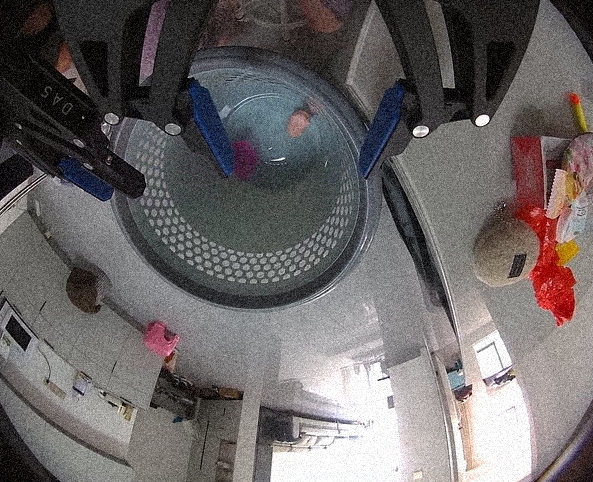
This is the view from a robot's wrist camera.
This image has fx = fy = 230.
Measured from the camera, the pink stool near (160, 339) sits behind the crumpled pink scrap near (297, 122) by 1.23m.
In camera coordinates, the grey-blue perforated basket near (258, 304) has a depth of 0.25m.
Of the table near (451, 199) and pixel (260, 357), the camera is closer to the table near (451, 199).
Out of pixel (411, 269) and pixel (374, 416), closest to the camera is pixel (411, 269).
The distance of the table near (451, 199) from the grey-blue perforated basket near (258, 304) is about 0.22m.
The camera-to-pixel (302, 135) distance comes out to 0.37m.
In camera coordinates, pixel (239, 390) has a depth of 2.62m.
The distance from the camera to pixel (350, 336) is 1.57m.
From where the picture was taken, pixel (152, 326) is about 1.60m away.
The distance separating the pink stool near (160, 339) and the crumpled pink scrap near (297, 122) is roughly 2.04m.
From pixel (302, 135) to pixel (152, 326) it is 2.04m.
